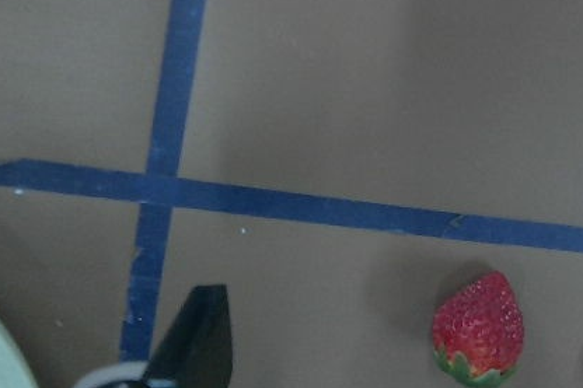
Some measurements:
the strawberry at column 475, row 329 z distance from camera = 0.214m
breadth of the strawberry at column 475, row 329 = 0.032m
